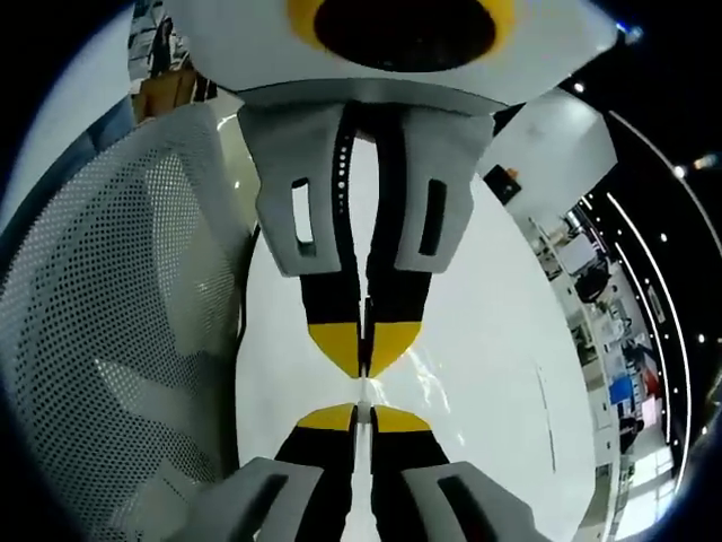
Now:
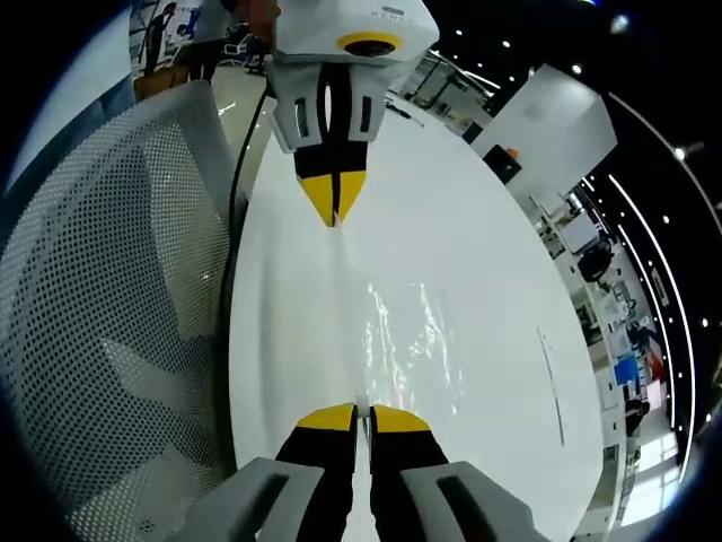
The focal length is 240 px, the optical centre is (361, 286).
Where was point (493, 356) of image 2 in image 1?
[489, 389]
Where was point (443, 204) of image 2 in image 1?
hidden
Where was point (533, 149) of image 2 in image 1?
[533, 169]
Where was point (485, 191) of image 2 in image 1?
[486, 213]
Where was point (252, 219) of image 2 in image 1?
[256, 253]
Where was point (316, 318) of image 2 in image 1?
[321, 361]
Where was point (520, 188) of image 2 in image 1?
[519, 208]
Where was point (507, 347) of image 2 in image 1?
[503, 379]
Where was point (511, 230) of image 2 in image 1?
[511, 258]
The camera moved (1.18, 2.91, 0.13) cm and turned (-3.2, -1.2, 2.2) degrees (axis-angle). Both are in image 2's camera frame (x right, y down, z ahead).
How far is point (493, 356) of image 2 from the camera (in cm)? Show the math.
Match in image 1: (489, 389)
Lens distortion: too large to triangulate
Depth ≈ 30.5 cm
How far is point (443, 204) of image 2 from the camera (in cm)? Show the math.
Match in image 1: hidden, so can't triangulate
Depth ≈ 44.3 cm
